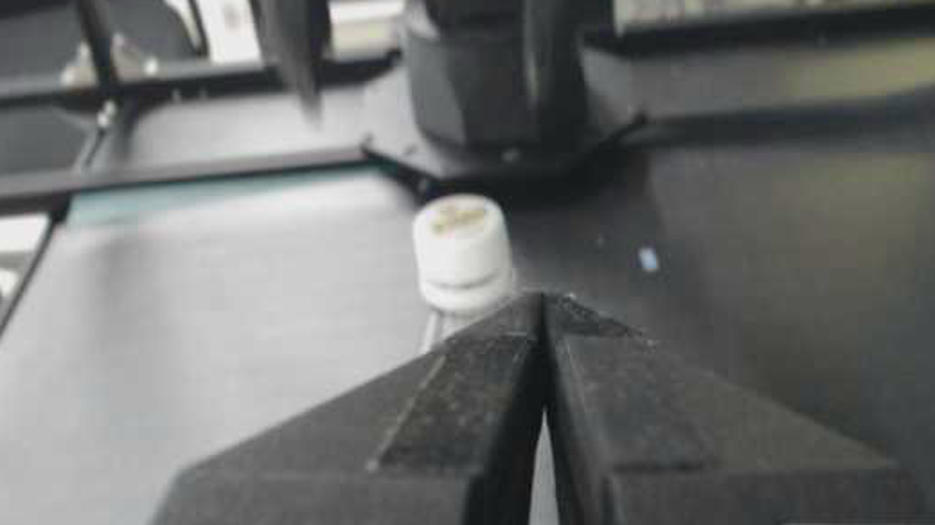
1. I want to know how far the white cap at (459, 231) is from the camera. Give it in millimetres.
Somewhere near 380 millimetres.
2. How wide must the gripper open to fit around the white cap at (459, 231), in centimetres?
Around 3.1 centimetres, I'd say.
